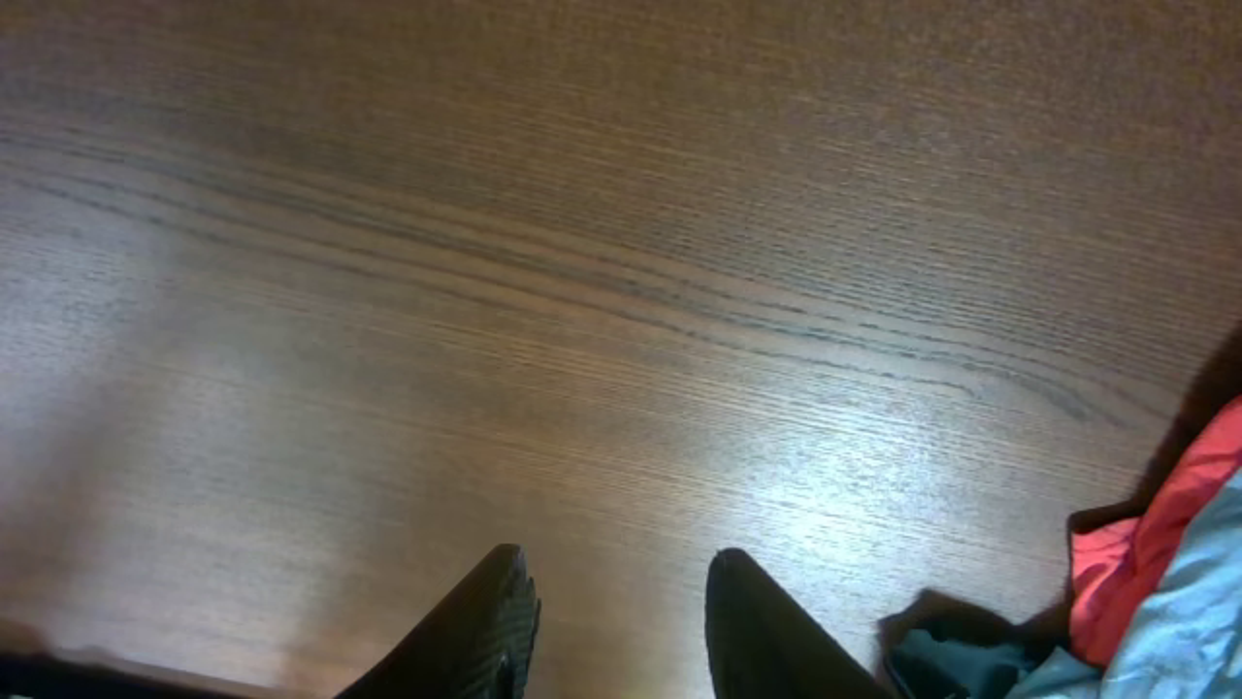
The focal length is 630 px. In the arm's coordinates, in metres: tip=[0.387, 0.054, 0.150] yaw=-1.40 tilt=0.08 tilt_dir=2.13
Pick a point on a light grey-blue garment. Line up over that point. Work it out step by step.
Light grey-blue garment: at (1178, 653)
Spot straight below the gripper: (649, 254)
Offset right in the picture ≈ 0.227 m
Offset up in the picture ≈ -0.157 m
Picture right, in the arm's axes = (cos(yaw), sin(yaw)) = (cos(-1.40), sin(-1.40)) = (0.170, -0.985)
Picture up, in the arm's axes = (-sin(yaw), cos(yaw)) = (0.985, 0.170)
Move = offset right × picture right + offset up × picture up = 0.227 × (0.170, -0.985) + (-0.157) × (0.985, 0.170) = (-0.116, -0.250) m
New position = tip + move = (0.387, 0.054) + (-0.116, -0.250) = (0.271, -0.196) m
Length of the move = √((-0.116)² + (-0.250)²) = 0.276 m
Lined up to begin with (within 0.02 m)? 0.276 ≥ 0.02, so no
